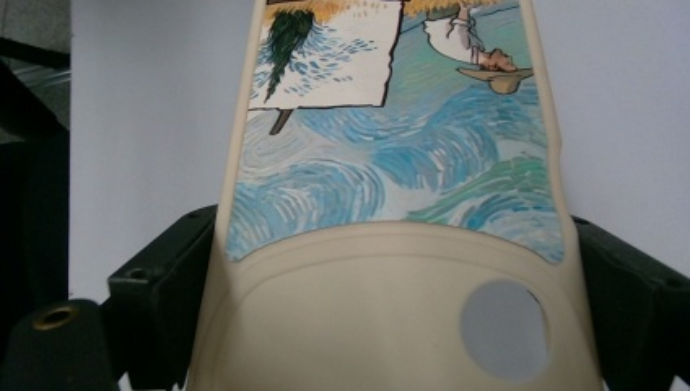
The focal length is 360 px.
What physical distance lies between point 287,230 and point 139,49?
0.268 meters

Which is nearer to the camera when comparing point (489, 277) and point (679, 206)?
point (489, 277)

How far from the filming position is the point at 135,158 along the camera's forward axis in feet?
0.764

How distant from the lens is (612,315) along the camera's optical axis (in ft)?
0.212

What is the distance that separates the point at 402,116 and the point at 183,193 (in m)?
0.185

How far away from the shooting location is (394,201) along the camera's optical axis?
71 millimetres

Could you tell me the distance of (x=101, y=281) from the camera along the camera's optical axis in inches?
8.13

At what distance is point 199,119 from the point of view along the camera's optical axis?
0.239 meters

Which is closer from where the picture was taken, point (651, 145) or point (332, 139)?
point (332, 139)

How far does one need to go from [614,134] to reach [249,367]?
9.48 inches

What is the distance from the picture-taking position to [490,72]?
0.078m

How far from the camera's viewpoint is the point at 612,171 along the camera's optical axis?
203mm

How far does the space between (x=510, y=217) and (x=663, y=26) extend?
0.268 m

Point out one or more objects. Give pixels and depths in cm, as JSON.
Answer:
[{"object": "phone case", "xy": [391, 300], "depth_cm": 6.5}]

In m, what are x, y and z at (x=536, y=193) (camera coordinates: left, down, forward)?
(-0.038, 0.000, 0.070)

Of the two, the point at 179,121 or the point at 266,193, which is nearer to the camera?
the point at 266,193

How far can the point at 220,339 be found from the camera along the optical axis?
0.067m

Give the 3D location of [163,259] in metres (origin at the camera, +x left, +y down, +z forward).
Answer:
(0.033, 0.012, 0.064)
